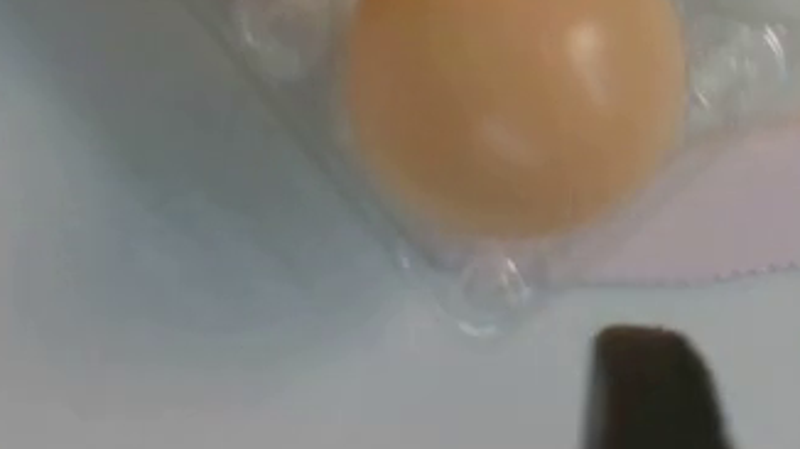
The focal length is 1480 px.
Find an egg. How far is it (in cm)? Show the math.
Position in the image: (516, 74)
Edge pixels: (344, 71), (685, 71)
Size in the image = 685 - 344 = 341 px
Physical size: about 4.0 cm
Depth = focal length * physical size / size in the image = 1480 * 4.0 / 341 = 17.4 cm
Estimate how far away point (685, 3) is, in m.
0.211
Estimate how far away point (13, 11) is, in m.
0.210
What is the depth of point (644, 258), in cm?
21.6
